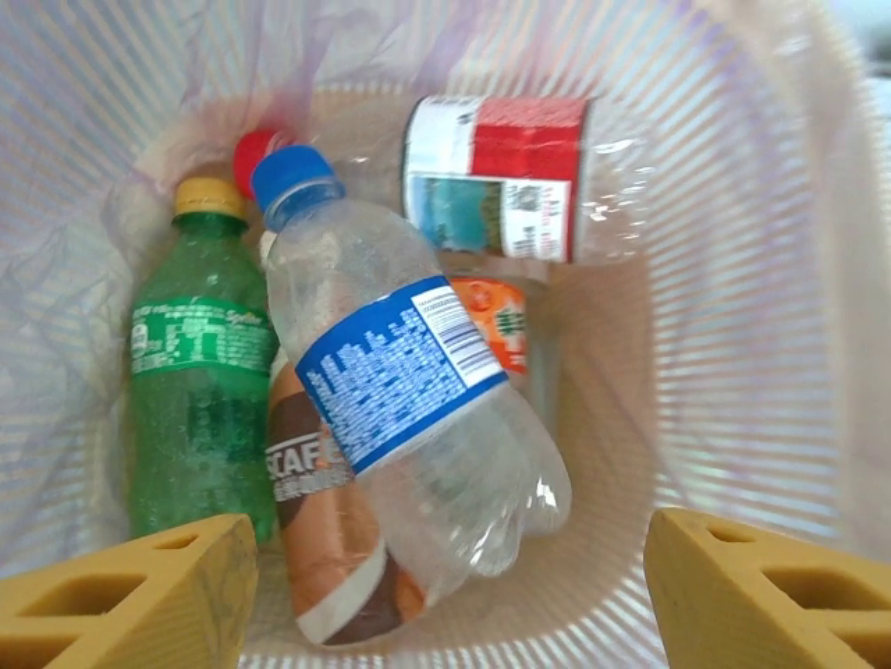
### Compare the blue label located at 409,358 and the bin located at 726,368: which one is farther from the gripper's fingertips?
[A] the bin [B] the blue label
[A]

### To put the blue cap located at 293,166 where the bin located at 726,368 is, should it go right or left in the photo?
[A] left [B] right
[B]

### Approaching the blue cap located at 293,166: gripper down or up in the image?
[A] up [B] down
[A]

